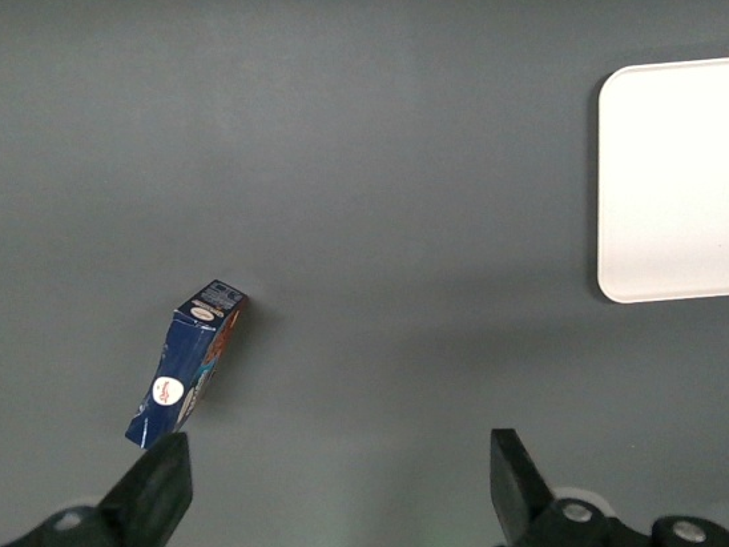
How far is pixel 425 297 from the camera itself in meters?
0.574

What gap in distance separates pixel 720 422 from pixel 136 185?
28.40 inches

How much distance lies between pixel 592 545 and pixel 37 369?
2.166 feet

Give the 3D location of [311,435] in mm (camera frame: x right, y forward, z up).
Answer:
(-63, 625, -195)

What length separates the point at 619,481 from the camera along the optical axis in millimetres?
631

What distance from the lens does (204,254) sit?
0.563 metres

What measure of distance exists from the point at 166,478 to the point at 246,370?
478 mm

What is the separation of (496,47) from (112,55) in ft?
1.242

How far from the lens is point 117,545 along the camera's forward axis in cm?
10.5

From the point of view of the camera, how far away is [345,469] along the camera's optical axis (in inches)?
25.05

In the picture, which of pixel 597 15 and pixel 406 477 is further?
pixel 406 477

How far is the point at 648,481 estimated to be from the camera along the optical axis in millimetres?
631

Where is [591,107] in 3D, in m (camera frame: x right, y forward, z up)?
(0.230, 0.514, 0.169)

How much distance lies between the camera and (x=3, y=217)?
552 millimetres

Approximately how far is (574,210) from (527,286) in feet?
0.312

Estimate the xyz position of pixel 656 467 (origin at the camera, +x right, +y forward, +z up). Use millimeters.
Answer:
(358, 626, -238)

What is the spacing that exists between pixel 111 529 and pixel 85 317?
0.539 m

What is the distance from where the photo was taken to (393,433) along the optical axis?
62.2 cm

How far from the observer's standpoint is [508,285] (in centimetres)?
56.8
